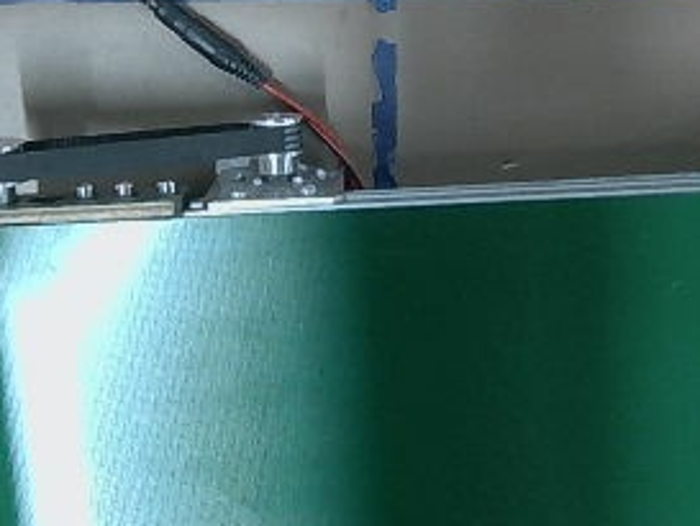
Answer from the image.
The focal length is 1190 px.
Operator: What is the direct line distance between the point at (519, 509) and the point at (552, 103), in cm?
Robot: Just about 15.8 cm.
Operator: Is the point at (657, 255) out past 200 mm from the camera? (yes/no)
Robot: yes
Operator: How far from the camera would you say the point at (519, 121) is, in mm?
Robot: That's 478 mm.
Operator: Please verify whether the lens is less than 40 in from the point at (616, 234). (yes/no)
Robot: yes
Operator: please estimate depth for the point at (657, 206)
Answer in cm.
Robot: The camera is 40.9 cm from the point at (657, 206).
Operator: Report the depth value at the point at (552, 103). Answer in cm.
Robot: It's 47.6 cm away.
